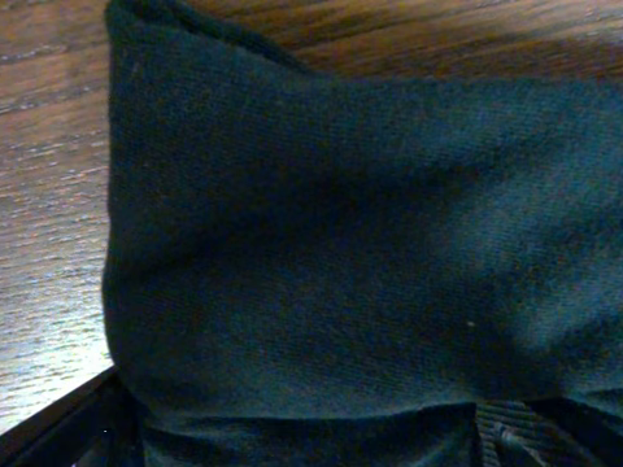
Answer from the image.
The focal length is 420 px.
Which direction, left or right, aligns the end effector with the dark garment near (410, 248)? Right.
